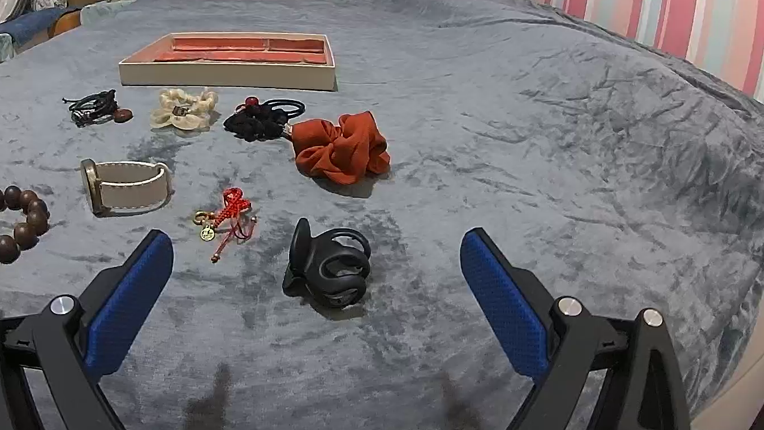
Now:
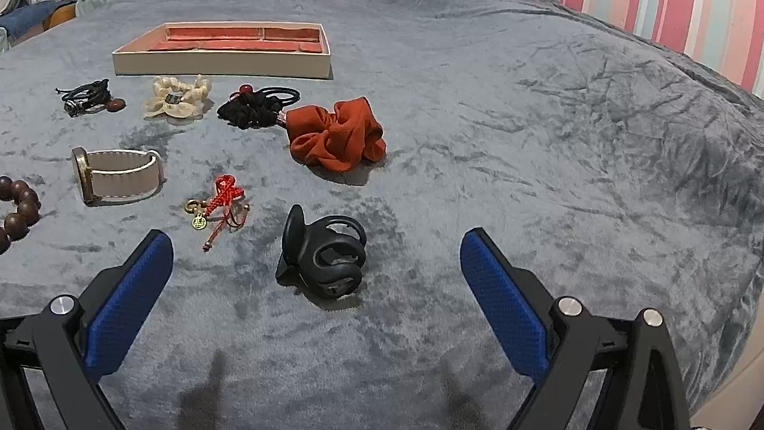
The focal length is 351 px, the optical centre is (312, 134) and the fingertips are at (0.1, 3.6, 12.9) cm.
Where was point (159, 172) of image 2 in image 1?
[167, 183]
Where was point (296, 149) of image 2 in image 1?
[302, 162]
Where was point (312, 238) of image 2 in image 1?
[318, 250]
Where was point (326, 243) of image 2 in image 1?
[331, 255]
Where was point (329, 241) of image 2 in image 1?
[335, 253]
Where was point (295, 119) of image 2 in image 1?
[301, 133]
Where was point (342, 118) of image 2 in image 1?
[347, 132]
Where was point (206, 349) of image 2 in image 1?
[215, 357]
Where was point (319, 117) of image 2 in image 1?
[325, 131]
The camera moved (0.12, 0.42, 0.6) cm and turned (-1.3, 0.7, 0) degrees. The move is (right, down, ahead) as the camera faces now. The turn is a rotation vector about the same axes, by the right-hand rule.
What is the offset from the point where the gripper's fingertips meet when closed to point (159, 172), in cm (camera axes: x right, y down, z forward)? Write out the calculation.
Match in image 1: (167, 183)
Lens distortion: small
Corrected for the turn = (167, 183) rotated by (1.3, -0.7, 0) degrees = (162, 175)
Shift in x = 162 - 159 = 3 px, too small to triangulate
Estimated depth ≈ 25.8 cm
Right of the camera ≈ -12.1 cm
Down from the camera ≈ 3.0 cm
From the fingertips = (right, down, depth) - fingertips = (-12.1, 3.0, 25.8) - (0.1, 3.6, 12.9) = (-12.2, -0.6, 12.9) cm
Is that point where the fingertips would close? no
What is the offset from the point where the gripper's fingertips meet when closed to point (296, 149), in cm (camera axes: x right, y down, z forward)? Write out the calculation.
Match in image 1: (302, 162)
Lens distortion: small
Corrected for the turn = (302, 162) rotated by (1.3, -0.7, 0) degrees = (298, 154)
Shift in y = 154 - 149 = 5 px, too small to triangulate
Estimated depth ≈ 29.8 cm
Right of the camera = (x - centre x) × depth / focal length = (296 - 312) × 29.8 / 351 = -1.4 cm
Down from the camera = (y - centre y) × depth / focal length = (149 - 134) × 29.8 / 351 = 1.3 cm
From the fingertips = (right, down, depth) - fingertips = (-1.4, 1.3, 29.8) - (0.1, 3.6, 12.9) = (-1.5, -2.3, 16.9) cm
Is that point where the fingertips would close? no
